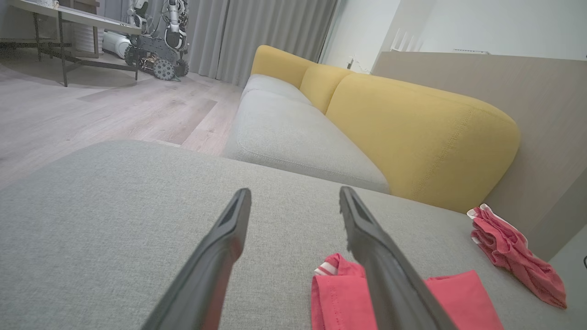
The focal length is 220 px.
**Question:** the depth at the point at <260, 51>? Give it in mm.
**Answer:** Roughly 2585mm

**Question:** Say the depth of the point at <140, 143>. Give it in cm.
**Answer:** Roughly 44cm

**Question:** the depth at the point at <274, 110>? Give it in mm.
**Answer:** Roughly 1042mm

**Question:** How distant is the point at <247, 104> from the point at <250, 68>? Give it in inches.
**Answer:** Roughly 101in

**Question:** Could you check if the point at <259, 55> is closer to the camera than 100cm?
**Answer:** No

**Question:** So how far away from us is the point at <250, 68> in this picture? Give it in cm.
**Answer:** Roughly 333cm

